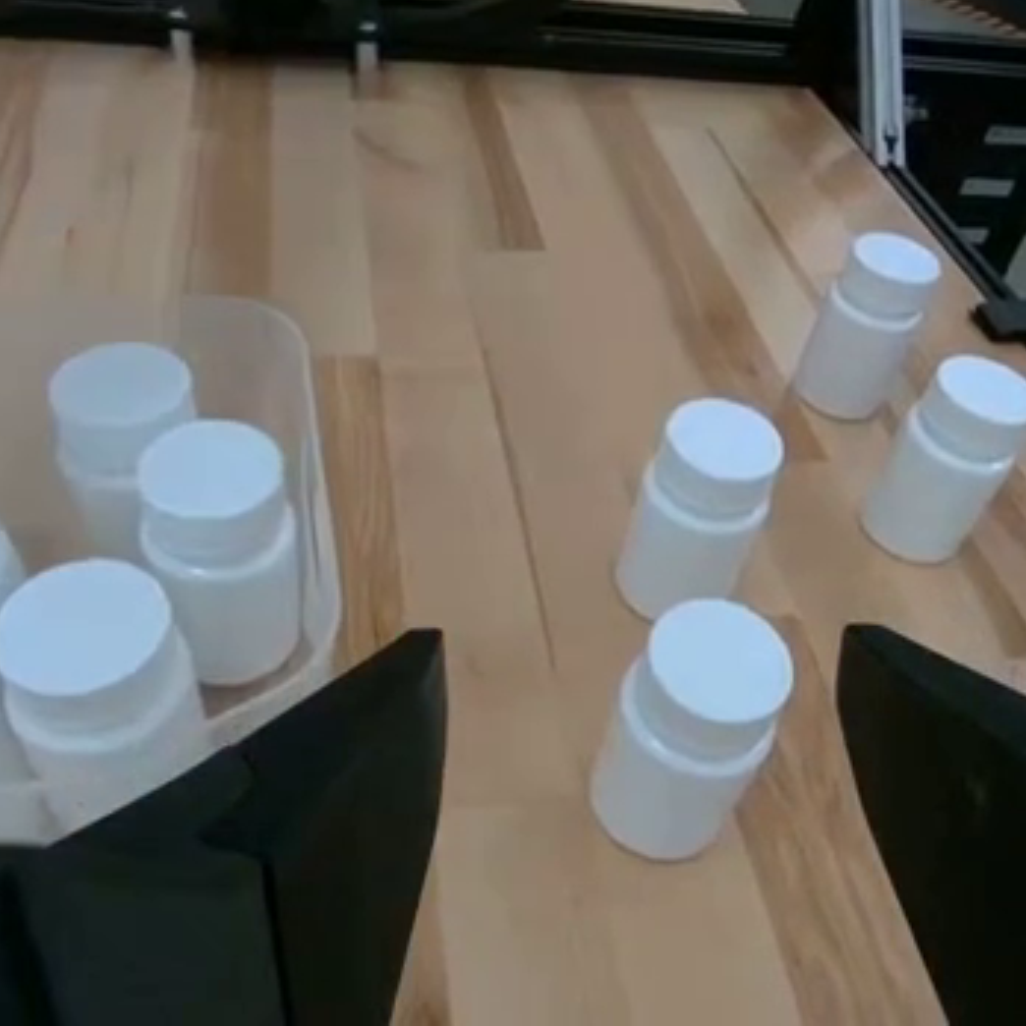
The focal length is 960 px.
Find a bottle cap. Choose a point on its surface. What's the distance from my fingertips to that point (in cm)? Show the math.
Where the fingertips would meet: pixel (656, 671), depth ≈ 11.0 cm
Bottle cap: pixel (125, 381), depth ≈ 25.8 cm
Forward = object depth - fingertip depth = 25.8 - 11.0 = 14.8 cm
Right of the fingertips ≈ -13.0 cm
Down from the fingertips ≈ -5.2 cm
Straight-line distance = √(forward² + right² + down²) = √(14.8² + (-13.0)² + (-5.2)²) = 20.4 cm
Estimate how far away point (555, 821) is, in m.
0.267
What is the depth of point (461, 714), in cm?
28.5
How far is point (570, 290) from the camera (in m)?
0.451
